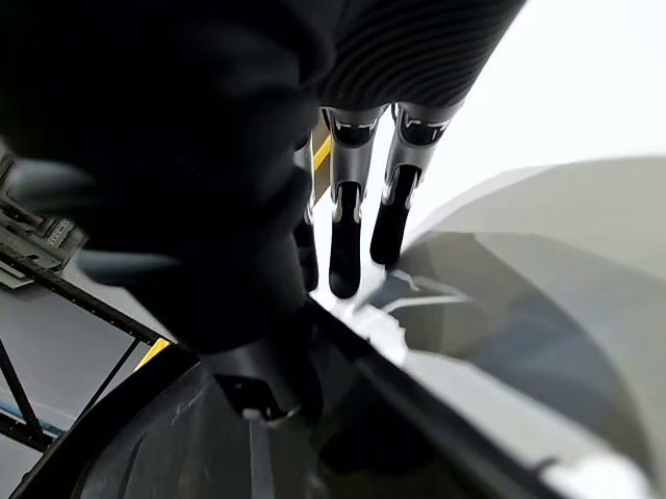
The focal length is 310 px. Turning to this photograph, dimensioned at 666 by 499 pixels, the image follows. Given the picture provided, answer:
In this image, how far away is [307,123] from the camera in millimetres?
57

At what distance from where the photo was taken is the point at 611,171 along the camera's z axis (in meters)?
0.10

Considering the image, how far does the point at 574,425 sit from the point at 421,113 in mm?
90

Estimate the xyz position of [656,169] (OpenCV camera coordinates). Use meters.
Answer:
(0.093, -0.026, 0.086)

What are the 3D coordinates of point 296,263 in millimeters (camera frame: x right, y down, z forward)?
(-7, 1, 71)

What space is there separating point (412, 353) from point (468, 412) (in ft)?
0.09

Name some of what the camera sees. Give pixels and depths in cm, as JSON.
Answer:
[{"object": "housing", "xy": [259, 437], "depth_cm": 6.9}]

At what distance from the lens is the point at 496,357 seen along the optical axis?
0.10m

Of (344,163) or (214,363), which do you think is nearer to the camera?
(214,363)

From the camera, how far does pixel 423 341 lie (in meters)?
0.12

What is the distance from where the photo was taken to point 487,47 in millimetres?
63

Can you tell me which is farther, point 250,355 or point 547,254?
point 547,254

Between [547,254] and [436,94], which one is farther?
[547,254]

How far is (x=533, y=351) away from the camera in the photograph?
91 mm

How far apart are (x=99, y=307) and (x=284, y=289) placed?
804 millimetres

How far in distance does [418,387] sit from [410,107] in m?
0.08

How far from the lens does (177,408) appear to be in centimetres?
6.5

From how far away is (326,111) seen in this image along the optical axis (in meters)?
0.10
